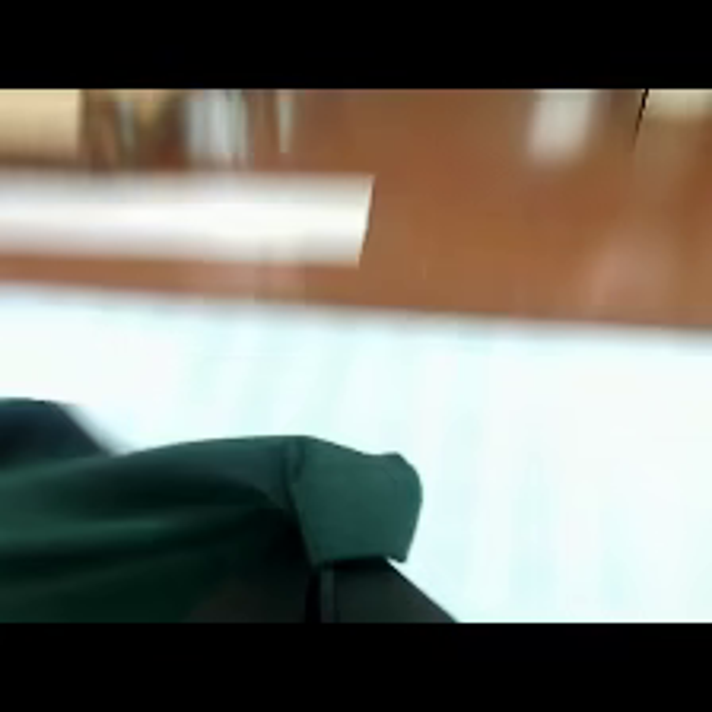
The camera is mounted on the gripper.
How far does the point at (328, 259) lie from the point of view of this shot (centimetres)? 94.3 cm
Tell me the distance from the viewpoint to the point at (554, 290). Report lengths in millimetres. 873 mm
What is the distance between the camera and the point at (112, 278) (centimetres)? 96.3 cm
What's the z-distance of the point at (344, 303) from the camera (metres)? 0.898 m
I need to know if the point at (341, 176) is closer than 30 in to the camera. No
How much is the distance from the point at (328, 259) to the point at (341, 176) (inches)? 6.4 in
